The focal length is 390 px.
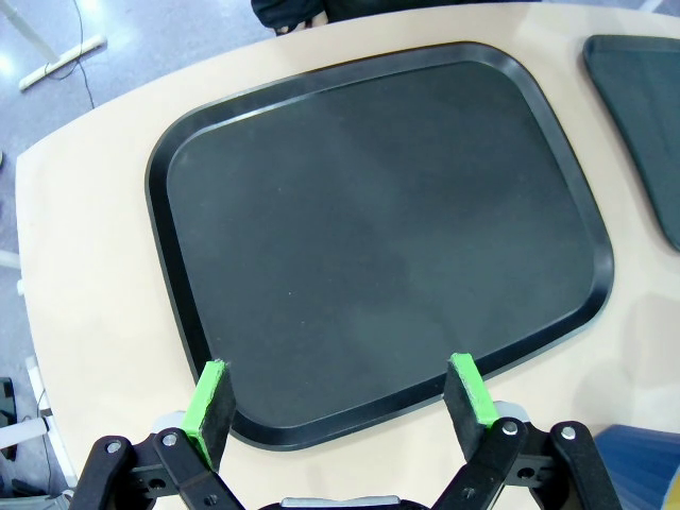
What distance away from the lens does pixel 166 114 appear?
0.288 metres

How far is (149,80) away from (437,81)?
1.343 meters

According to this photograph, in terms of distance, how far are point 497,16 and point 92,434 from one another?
54.3 centimetres

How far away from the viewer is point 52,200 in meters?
0.273

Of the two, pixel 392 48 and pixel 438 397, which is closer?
pixel 438 397

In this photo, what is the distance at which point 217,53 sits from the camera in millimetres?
1248

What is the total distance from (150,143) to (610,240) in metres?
0.395

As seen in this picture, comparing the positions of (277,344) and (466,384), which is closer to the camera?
(466,384)

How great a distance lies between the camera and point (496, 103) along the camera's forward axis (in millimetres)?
297

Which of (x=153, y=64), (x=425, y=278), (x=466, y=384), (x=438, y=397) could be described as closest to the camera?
(x=466, y=384)

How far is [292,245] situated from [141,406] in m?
0.170

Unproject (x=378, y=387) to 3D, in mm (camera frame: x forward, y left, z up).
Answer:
(258, -28, -88)

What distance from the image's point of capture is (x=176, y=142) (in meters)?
0.278

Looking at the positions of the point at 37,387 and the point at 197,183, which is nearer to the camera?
the point at 197,183

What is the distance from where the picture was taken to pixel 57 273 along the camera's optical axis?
26.4cm

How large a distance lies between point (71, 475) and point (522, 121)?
155.3cm

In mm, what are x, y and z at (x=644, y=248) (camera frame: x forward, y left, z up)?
(289, -296, 13)

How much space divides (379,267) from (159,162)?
18.7 centimetres

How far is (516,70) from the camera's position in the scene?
0.971 ft

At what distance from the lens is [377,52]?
30.4 cm

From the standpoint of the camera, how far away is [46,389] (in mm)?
249

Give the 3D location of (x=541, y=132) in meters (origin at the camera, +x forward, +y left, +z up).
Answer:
(0.294, -0.179, 0.114)

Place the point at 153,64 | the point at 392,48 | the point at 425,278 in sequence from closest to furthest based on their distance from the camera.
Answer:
1. the point at 425,278
2. the point at 392,48
3. the point at 153,64
